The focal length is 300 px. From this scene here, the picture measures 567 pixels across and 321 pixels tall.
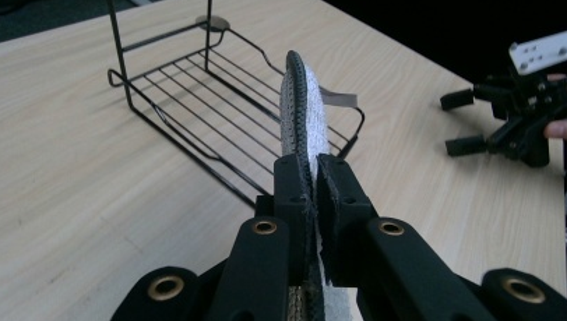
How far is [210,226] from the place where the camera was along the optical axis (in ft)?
0.806

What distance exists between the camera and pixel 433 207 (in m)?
0.322

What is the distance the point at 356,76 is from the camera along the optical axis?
449 mm

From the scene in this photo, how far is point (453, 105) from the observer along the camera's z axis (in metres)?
0.437

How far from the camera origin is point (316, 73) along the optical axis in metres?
0.427

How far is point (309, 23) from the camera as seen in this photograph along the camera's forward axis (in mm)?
519

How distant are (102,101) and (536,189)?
0.522 meters

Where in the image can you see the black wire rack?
(197, 98)

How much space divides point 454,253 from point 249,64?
32.0 centimetres

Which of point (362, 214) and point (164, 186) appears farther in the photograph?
point (164, 186)

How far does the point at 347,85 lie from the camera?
0.426m

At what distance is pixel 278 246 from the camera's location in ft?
0.212

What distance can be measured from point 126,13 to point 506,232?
0.539m

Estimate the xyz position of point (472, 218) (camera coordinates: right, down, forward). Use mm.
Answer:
(205, 63, 326)

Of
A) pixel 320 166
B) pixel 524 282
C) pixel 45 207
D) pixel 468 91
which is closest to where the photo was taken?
pixel 524 282

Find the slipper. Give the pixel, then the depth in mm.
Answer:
(303,110), 135 mm

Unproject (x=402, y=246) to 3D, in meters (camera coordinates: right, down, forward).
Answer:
(0.026, 0.018, 0.065)

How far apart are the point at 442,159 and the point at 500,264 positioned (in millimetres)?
131

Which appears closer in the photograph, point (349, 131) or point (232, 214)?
point (232, 214)
